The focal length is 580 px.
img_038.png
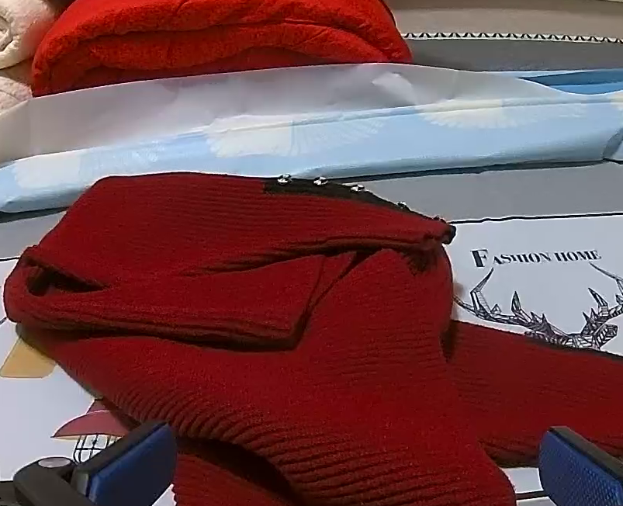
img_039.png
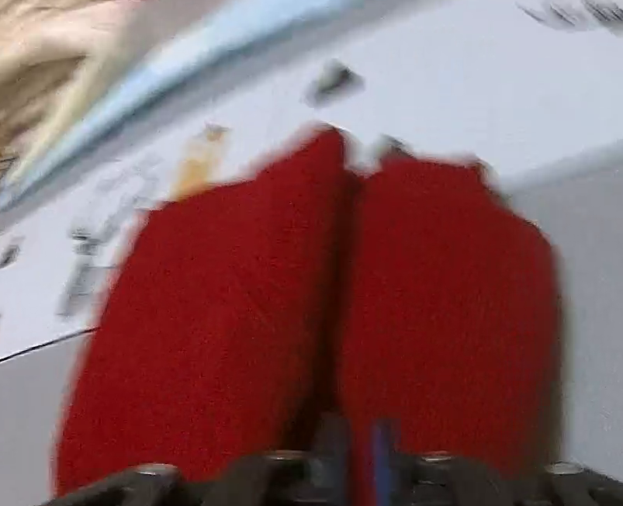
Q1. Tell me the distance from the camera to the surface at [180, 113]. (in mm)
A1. around 769mm

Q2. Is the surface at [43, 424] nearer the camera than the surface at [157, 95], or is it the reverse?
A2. the surface at [43, 424]

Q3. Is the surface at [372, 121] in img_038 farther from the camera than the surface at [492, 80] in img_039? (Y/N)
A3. Y

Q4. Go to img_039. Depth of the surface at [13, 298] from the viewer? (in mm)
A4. around 733mm

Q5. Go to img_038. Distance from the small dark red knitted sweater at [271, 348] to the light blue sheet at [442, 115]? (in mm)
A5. around 515mm

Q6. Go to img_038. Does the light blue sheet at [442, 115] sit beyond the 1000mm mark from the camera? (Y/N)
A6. N

